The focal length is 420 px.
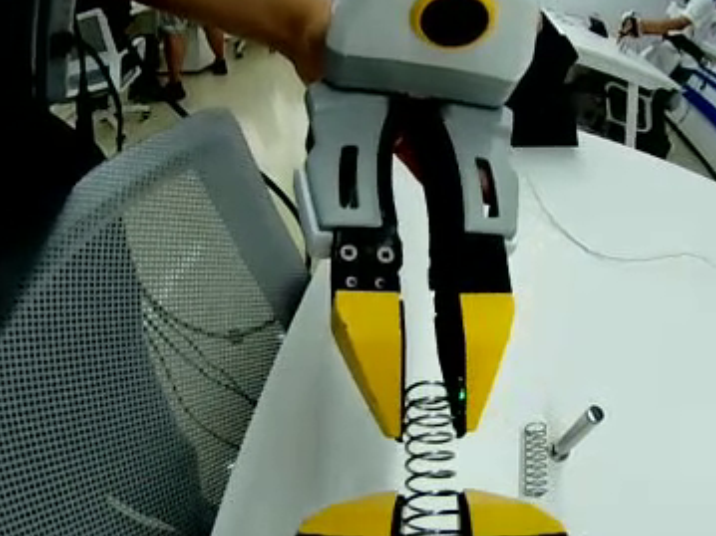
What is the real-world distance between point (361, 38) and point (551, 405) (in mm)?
271

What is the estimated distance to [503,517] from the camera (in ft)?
0.262

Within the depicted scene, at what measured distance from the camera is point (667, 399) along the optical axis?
272 mm

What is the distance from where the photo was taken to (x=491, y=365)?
0.128 meters

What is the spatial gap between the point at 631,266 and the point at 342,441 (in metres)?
0.366

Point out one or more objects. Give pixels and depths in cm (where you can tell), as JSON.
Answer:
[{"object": "pin", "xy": [571, 433], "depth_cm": 22.3}, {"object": "mesh chair", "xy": [90, 403]}]

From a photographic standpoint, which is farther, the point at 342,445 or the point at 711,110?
the point at 711,110

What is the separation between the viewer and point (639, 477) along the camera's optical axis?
224 mm

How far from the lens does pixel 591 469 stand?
9.21 inches

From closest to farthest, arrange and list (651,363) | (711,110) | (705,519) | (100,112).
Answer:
(705,519)
(651,363)
(100,112)
(711,110)

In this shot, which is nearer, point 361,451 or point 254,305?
point 361,451

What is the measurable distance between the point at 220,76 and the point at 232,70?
167 millimetres

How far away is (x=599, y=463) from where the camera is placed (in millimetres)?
237

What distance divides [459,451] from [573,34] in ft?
8.346

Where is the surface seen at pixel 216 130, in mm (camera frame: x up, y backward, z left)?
(97, -276, 102)

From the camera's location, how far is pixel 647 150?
2.074 meters

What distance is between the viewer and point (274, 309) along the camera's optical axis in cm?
35.9

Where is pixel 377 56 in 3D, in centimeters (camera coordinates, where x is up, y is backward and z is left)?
(7.4, -13.5, -0.4)
